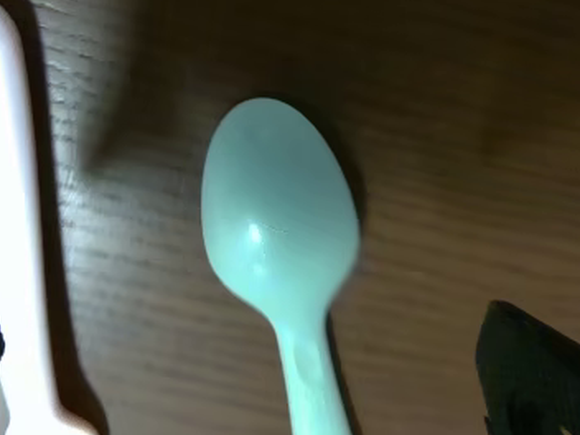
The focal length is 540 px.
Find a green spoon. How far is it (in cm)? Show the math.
Position in the image: (280, 228)
Edge pixels: (215, 271), (350, 271)
Apparent span = 350 − 215 = 135 px
Real span ≈ 3.0 cm
Distance = focal length × real span ÷ apparent span = 540 × 3.0 ÷ 135 = 12.0 cm
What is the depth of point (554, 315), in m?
0.135
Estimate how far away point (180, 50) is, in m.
0.108
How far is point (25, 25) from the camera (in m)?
0.106
